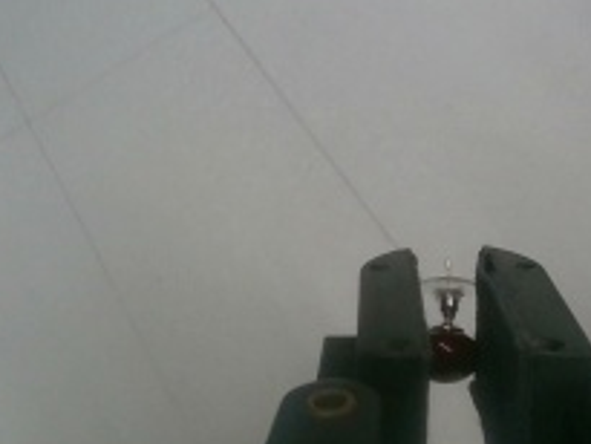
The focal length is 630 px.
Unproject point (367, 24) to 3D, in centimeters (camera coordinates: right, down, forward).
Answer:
(3.0, -8.0, 25.9)

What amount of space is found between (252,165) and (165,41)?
2.98 inches

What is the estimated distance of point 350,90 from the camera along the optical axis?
0.248m

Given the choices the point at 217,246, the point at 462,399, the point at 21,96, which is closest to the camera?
the point at 462,399

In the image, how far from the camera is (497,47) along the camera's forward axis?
0.784ft

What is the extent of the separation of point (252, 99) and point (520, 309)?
193 mm

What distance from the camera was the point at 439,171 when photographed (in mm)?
224

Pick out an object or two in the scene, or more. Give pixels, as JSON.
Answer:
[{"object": "small dark red knob", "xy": [448, 350]}]

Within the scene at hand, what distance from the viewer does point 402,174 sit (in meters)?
0.228

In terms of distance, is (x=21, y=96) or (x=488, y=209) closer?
(x=488, y=209)

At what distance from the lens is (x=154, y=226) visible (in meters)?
0.246

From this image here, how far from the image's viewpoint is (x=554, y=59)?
0.756 ft

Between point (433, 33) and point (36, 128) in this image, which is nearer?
point (433, 33)

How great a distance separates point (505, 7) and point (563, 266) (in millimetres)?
111

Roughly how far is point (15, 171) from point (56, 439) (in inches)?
4.40

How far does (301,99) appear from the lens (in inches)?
9.93

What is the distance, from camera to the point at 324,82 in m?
0.253

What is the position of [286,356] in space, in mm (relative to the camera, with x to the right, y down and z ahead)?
(-2, 45, 211)
